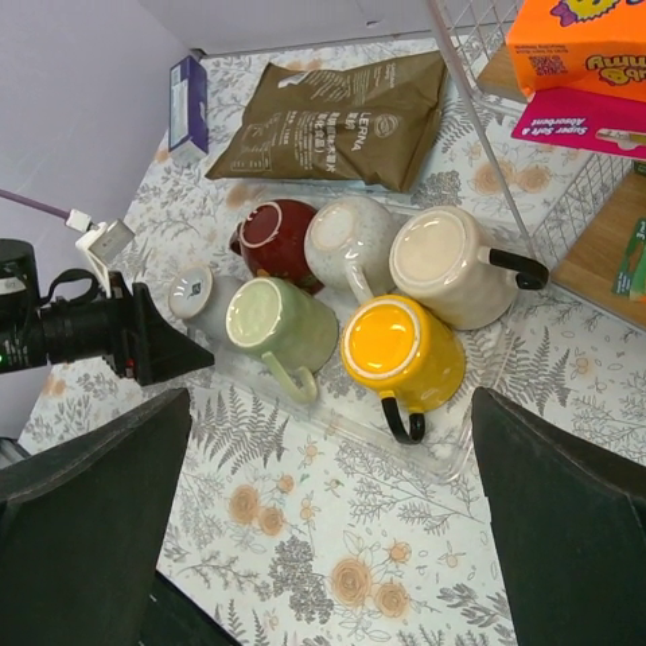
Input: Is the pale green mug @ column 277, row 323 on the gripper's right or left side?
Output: left
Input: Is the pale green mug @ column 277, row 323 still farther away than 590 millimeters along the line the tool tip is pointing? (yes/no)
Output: no
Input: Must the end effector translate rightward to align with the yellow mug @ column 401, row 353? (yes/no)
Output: yes
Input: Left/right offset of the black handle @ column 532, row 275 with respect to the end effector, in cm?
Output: 15.8 centimeters right
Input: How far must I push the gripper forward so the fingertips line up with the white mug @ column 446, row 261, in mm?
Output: 232 millimeters
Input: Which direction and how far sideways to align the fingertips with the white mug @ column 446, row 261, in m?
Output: 0.090 meters right
